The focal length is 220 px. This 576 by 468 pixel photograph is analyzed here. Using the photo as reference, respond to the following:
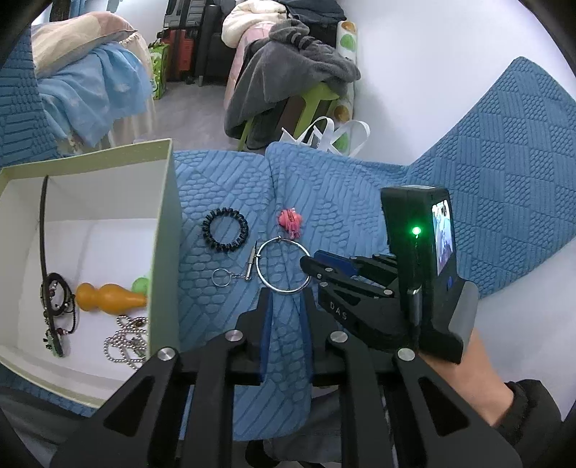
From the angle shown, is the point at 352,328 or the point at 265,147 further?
the point at 265,147

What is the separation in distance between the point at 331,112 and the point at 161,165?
807 millimetres

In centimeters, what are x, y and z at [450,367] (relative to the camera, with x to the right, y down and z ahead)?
(9.8, 7.7, 8.7)

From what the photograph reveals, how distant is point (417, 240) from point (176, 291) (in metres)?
0.181

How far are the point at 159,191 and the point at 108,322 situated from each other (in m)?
0.137

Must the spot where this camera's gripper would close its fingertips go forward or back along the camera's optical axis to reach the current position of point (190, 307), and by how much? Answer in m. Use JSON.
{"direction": "forward", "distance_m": 0.057}

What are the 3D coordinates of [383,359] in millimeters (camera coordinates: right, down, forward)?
(36, 44, 66)

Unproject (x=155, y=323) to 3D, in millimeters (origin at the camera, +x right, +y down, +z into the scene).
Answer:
(-67, 45, 95)

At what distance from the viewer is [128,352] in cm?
14.3

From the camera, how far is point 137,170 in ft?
0.482

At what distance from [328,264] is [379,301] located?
0.298 feet

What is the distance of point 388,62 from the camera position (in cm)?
55.0

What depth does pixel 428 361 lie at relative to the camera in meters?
0.099

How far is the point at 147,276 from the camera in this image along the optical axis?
0.185m

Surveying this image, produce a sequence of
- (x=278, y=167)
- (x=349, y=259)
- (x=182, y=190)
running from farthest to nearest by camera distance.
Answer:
(x=278, y=167) → (x=182, y=190) → (x=349, y=259)

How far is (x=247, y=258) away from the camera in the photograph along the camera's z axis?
231mm

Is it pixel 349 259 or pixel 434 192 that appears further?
pixel 349 259

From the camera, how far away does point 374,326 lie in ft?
0.384

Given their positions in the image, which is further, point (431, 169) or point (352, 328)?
point (431, 169)

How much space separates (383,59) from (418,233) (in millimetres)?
865

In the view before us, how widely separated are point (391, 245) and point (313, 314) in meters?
0.062

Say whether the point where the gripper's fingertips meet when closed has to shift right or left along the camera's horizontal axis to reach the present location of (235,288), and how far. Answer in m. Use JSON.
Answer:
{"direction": "left", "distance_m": 0.048}

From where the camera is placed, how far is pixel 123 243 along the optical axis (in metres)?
0.191

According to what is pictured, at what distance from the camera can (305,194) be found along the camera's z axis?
30.3 cm

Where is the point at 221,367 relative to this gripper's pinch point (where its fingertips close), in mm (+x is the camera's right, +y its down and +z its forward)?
(-20, 7, -70)

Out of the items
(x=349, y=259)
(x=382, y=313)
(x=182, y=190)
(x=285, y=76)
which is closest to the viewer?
(x=382, y=313)

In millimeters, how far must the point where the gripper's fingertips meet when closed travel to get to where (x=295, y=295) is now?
96
